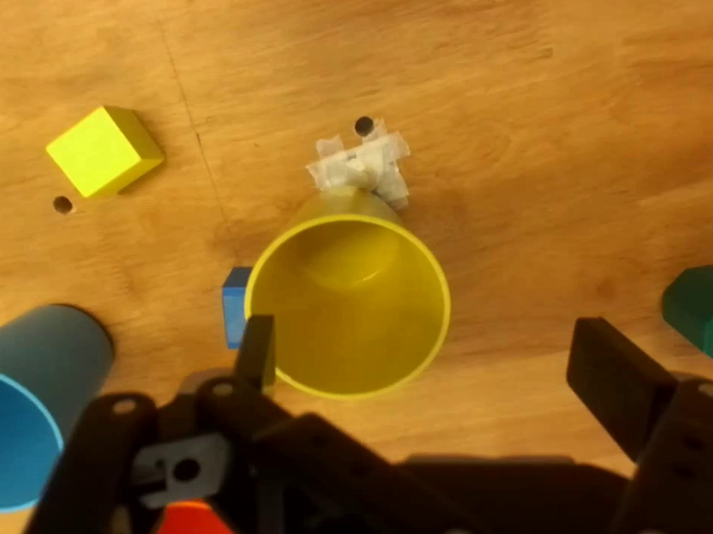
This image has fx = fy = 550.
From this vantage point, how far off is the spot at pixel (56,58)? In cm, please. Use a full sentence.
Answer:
The spot at pixel (56,58) has a depth from the camera of 25.2cm.
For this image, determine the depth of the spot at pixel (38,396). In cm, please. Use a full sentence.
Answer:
The spot at pixel (38,396) is at a depth of 22.3cm.
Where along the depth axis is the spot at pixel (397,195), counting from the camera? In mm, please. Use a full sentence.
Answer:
Measured from the camera, the spot at pixel (397,195) is 277mm away.
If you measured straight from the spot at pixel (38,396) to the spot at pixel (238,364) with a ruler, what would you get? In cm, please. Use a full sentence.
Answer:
Measured point to point, the spot at pixel (38,396) and the spot at pixel (238,364) are 14.8cm apart.
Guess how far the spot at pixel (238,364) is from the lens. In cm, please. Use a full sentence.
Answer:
Measured from the camera, the spot at pixel (238,364) is 12.5cm away.
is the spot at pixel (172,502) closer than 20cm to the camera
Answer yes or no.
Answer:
Yes.
